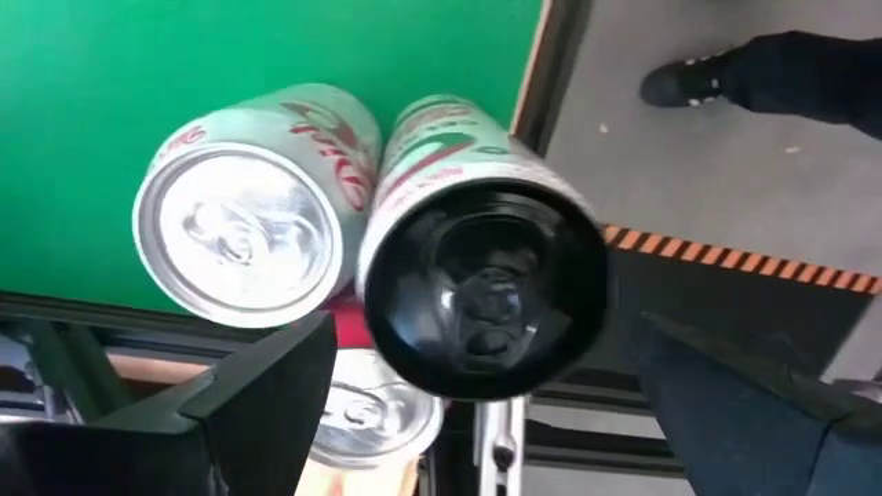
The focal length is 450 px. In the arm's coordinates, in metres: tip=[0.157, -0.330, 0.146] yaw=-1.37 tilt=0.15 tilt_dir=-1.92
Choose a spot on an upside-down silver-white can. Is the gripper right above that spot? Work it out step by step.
Upside-down silver-white can: pixel (484, 283)
Spot straight below the gripper: (486, 330)
Error right in the image ≈ -0.003 m
Error up in the image ≈ 0.019 m
Image right, in the arm's axes = (cos(yaw), sin(yaw)) = (cos(-1.37), sin(-1.37)) = (0.199, -0.980)
Image up, in the arm's axes = (-sin(yaw), cos(yaw)) = (0.980, 0.199)
Move = error right × image right + error up × image up = -0.003 × (0.199, -0.980) + 0.019 × (0.980, 0.199) = (0.018, 0.007) m
Goal = tip + move = (0.157, -0.330) + (0.018, 0.007) = (0.175, -0.323) m
Length of the move = √(0.018² + 0.007²) = 0.019 m
Lined up (within 0.02 m)? 0.019 < 0.02, so yes
